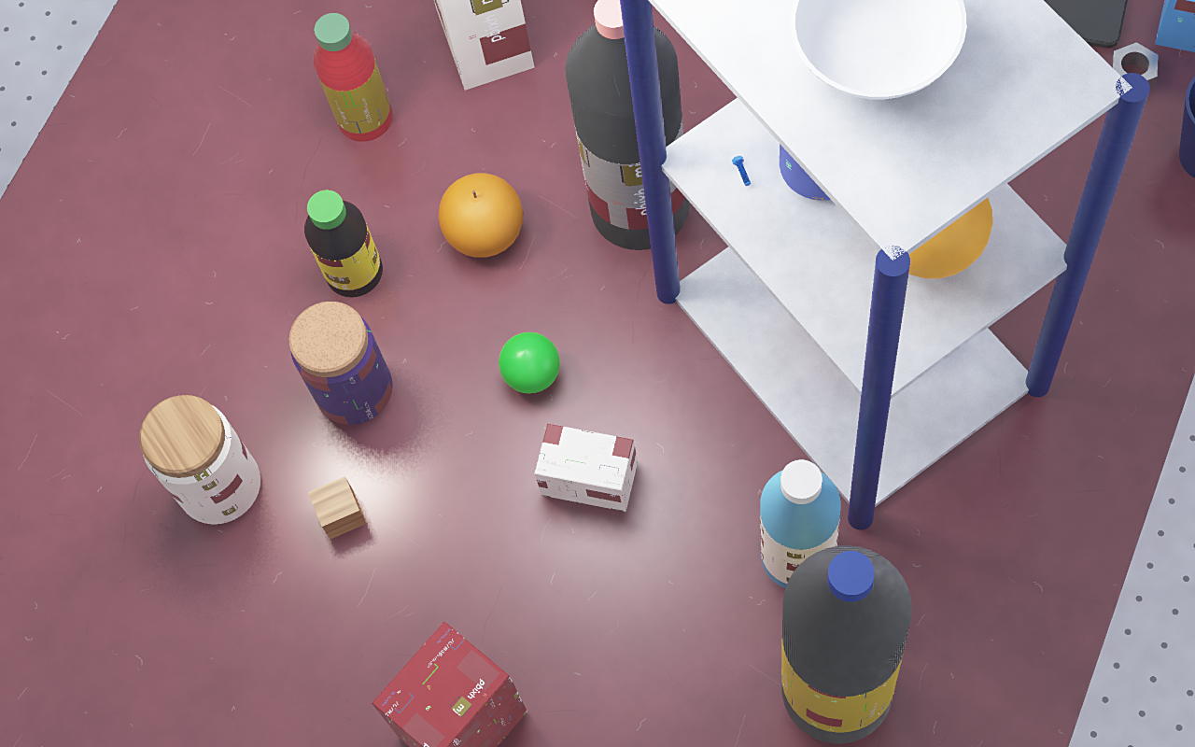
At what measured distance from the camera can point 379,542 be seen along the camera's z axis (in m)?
1.649

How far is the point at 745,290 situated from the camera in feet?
5.586

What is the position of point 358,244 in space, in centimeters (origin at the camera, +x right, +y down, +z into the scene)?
(-20.2, -10.9, 166.7)

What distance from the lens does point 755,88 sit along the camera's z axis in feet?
4.058

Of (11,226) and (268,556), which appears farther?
(11,226)

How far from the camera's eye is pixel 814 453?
1.640 metres

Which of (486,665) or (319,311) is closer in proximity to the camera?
(486,665)

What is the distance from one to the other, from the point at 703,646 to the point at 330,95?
583 mm

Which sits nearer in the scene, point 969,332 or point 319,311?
point 969,332

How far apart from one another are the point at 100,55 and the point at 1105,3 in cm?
93.2

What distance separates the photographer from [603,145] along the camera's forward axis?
1572 mm

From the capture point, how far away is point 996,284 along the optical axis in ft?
4.687

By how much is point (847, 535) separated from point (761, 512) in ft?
0.483

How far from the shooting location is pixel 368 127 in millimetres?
1780

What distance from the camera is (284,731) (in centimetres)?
159.2

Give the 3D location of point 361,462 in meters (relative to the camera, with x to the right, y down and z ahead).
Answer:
(-0.200, 0.076, 1.678)

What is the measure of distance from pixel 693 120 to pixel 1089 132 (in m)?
0.351
